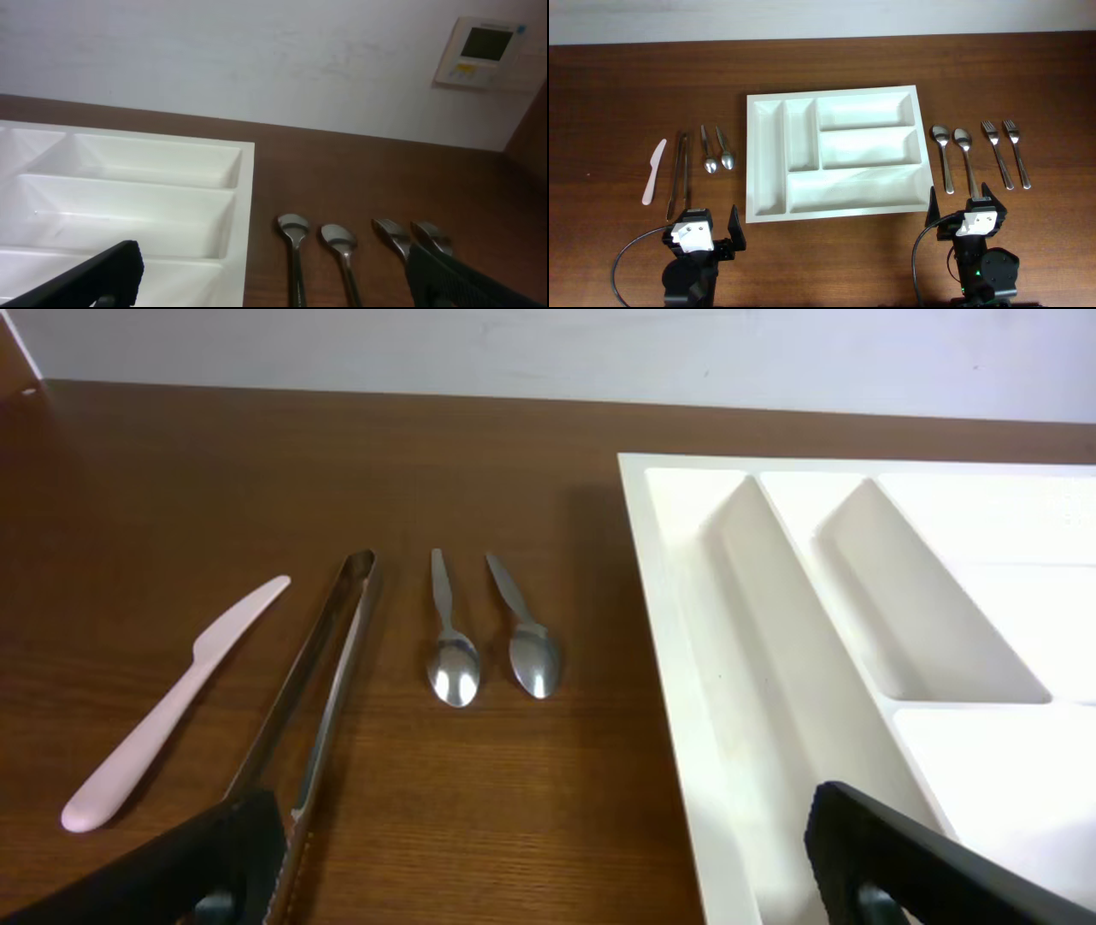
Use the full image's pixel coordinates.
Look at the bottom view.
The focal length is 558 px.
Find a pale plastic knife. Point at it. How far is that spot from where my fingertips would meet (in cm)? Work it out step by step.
Where the fingertips would meet: at (545, 815), depth: about 9.5 cm
Pale plastic knife: at (174, 702), depth: about 27.8 cm
Forward = object depth - fingertip depth = 27.8 - 9.5 = 18.3 cm
Right of the fingertips: about -18.9 cm
Down from the fingertips: about 0.9 cm
Straight-line distance = sqrt(forward^2 + right^2 + down^2) = sqrt(18.3^2 + (-18.9)^2 + 0.9^2) = 26.3 cm
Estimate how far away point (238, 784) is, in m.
0.250
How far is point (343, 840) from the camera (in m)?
0.234
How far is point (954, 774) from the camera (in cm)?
25.1
